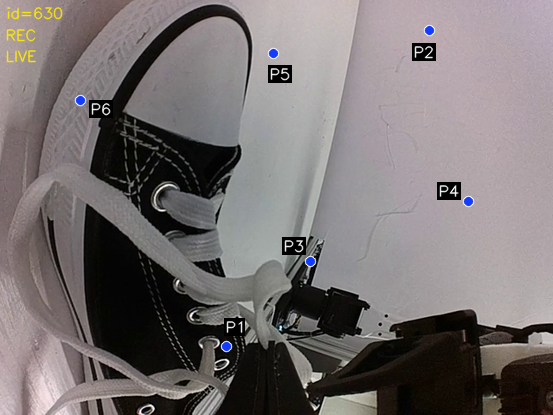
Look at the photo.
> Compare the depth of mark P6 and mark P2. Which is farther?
That's mark P2.
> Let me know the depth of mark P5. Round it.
Around 21 centimetres.
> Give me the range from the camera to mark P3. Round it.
Mark P3 sits about 69 centimetres away.
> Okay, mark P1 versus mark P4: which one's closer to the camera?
I'd say mark P1.
